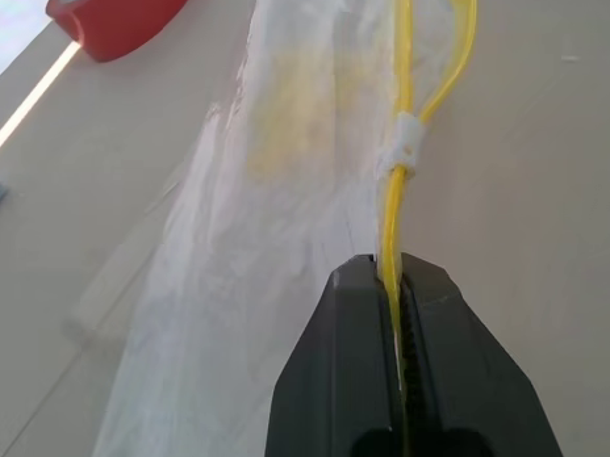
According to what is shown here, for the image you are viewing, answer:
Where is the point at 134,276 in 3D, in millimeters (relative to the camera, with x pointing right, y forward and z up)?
(-73, 228, -21)

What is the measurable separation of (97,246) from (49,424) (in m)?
0.086

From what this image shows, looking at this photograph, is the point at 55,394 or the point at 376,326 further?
the point at 55,394

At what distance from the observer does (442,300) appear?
75mm

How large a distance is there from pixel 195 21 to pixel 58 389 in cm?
25.4

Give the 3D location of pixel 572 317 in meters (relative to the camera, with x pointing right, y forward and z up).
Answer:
(0.068, 0.127, -0.023)

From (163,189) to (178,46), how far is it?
0.140 meters

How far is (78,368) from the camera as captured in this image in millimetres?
213

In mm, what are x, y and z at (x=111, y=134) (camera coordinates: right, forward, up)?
(-118, 321, 57)

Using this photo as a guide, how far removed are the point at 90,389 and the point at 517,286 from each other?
161 millimetres

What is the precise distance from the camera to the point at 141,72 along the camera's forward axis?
0.353 meters

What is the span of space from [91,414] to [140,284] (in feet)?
0.177

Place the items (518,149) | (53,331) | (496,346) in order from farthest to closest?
(53,331)
(518,149)
(496,346)

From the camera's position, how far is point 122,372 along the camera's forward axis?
0.651 feet

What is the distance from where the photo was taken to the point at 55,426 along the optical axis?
202mm

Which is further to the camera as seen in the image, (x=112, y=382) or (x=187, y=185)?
(x=187, y=185)

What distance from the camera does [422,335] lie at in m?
0.070

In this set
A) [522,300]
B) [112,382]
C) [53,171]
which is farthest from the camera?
[53,171]

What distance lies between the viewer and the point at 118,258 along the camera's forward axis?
0.794 feet

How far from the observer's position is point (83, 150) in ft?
1.081

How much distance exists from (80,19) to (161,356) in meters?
0.290

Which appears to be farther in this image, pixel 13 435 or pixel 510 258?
pixel 13 435

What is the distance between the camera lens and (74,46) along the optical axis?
45.8cm
